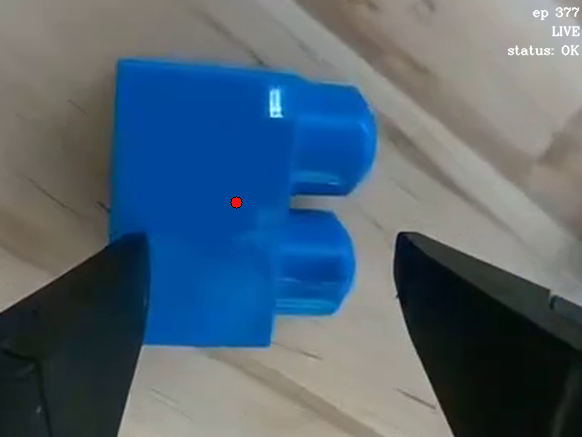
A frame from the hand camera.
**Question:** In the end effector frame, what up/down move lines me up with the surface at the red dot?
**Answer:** Up: 9 mm.

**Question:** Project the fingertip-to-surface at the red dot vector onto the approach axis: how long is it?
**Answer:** 5 mm.

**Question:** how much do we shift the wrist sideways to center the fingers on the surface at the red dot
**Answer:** Left: 9 mm.

